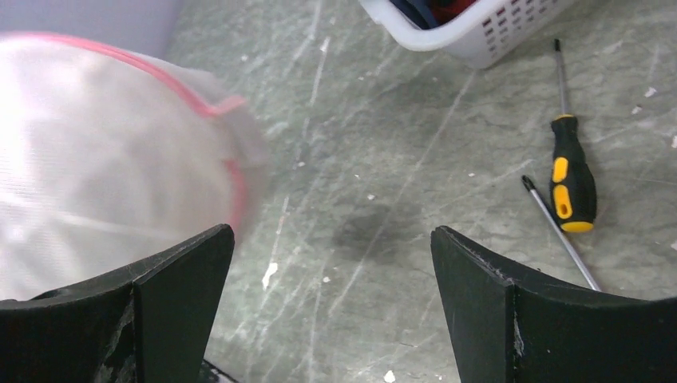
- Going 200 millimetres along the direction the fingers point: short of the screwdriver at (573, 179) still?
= no
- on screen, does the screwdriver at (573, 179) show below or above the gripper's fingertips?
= above
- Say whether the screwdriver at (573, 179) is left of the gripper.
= no
